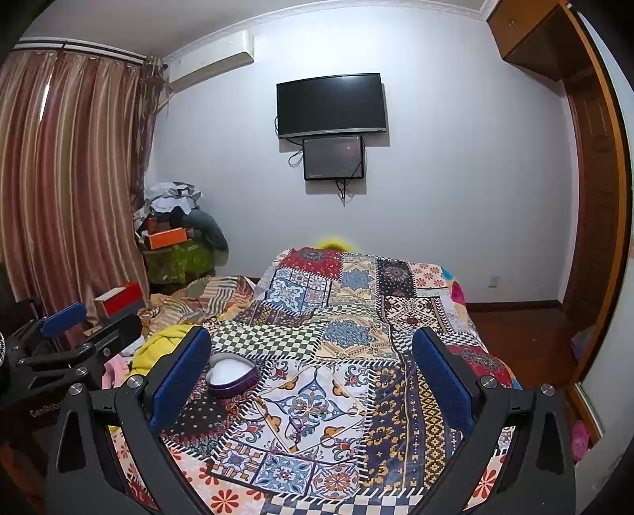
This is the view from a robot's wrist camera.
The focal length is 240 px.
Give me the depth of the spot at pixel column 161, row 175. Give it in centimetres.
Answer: approx. 191.2 centimetres
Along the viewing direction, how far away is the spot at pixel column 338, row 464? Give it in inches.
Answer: approx. 9.4 inches
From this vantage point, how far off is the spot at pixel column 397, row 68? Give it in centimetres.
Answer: approx. 121.6 centimetres
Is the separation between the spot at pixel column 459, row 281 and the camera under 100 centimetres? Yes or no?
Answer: no
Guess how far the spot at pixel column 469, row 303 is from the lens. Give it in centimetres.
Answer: approx. 158.9 centimetres
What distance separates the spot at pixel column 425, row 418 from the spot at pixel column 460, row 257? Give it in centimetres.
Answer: approx. 159.3 centimetres
